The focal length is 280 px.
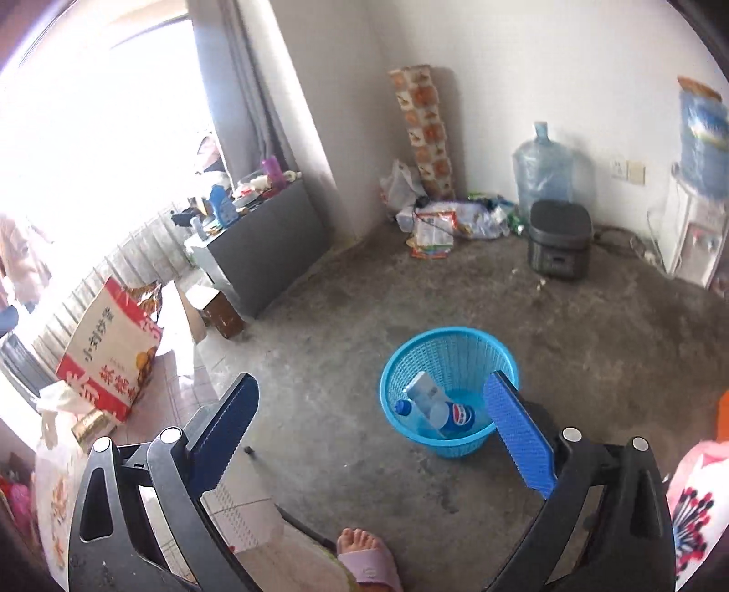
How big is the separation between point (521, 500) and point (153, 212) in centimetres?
267.3

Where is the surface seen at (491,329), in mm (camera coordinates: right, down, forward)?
(348, 89, 773)

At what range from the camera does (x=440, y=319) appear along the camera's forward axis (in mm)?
860

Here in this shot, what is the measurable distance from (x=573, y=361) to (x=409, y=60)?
151.7 cm

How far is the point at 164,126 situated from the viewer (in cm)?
151.7

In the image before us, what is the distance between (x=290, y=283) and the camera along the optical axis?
126.5 cm

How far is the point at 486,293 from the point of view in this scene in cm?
88.6

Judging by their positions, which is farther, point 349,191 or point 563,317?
point 349,191

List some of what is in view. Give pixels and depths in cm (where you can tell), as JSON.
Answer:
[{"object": "black cooker", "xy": [561, 246], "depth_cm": 71.5}, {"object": "water jug", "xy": [542, 166]}, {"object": "clear plastic bottle", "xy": [439, 415]}, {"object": "patterned roll", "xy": [426, 132], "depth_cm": 114.2}]

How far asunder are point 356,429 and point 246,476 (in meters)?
0.501

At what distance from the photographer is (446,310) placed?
0.883 metres

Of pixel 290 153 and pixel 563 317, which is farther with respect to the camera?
pixel 290 153

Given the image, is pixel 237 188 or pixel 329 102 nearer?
pixel 329 102

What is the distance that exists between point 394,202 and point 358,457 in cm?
115.6

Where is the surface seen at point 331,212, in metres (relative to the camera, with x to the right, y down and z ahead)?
(-0.217, -0.446, 1.373)

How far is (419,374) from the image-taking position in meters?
0.579

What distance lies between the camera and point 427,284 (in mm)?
1005

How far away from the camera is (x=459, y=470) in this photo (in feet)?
1.664
